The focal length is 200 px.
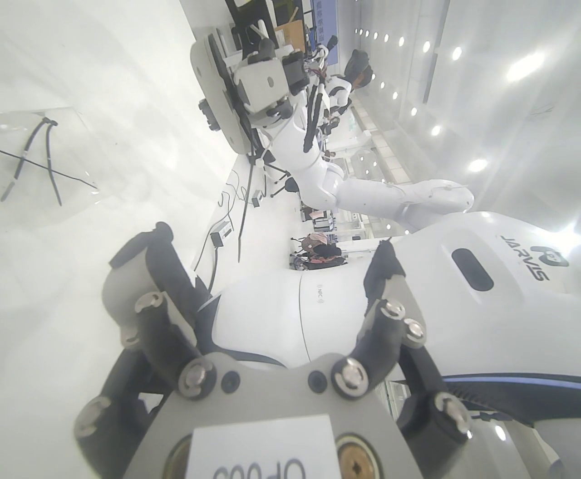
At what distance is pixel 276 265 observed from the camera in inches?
123.17

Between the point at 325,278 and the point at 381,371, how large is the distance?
32.6 cm

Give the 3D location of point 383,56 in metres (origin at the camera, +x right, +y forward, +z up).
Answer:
(2.892, 5.631, 5.061)

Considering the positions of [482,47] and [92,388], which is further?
[482,47]

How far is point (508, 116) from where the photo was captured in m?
3.32

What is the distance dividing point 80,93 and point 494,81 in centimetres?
547.1

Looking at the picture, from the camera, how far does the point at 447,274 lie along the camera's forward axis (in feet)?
0.95

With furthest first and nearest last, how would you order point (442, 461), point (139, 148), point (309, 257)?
1. point (309, 257)
2. point (139, 148)
3. point (442, 461)

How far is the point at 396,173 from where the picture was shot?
5.87 meters

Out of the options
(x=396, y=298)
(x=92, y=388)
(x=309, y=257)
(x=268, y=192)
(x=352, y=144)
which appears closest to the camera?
(x=396, y=298)

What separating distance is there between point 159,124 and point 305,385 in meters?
0.46

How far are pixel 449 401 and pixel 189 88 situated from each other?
0.63 m

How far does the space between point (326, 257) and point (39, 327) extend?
3794mm

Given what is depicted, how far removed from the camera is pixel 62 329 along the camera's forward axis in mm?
211

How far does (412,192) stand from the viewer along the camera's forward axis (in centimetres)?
45.9

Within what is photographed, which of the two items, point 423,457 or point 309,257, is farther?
point 309,257

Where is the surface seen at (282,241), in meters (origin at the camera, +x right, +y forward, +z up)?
(0.049, 3.584, -0.073)

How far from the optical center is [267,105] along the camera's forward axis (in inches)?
8.26

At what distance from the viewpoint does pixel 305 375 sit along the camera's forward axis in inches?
2.54

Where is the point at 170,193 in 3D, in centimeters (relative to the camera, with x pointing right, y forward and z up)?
(-20.4, 37.9, 8.4)

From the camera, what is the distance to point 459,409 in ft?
0.22

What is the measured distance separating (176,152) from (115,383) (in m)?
0.43

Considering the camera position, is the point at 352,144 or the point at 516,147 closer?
the point at 516,147
